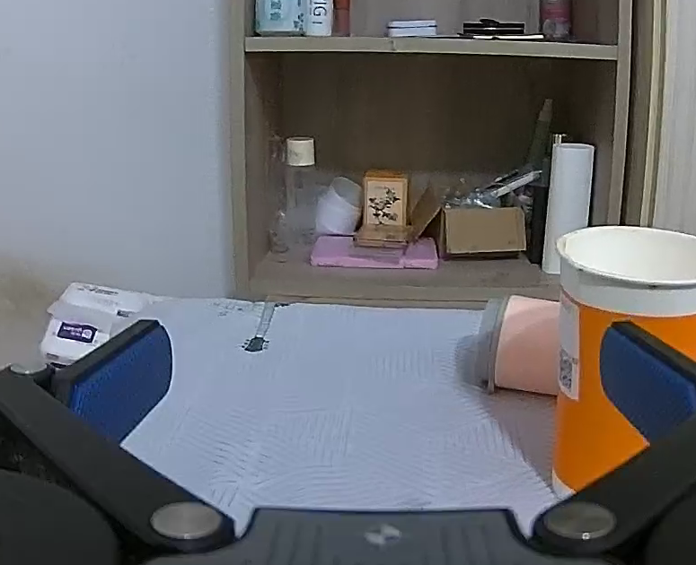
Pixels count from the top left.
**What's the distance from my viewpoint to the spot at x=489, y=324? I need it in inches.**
16.3 inches

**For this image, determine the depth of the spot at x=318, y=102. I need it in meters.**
1.031 meters

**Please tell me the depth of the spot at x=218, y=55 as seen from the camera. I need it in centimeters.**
109.6 centimeters

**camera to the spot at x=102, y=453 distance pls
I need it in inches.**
3.1 inches

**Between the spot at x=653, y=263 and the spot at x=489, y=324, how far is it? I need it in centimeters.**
12.8 centimeters

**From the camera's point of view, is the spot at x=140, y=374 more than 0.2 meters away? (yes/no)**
no

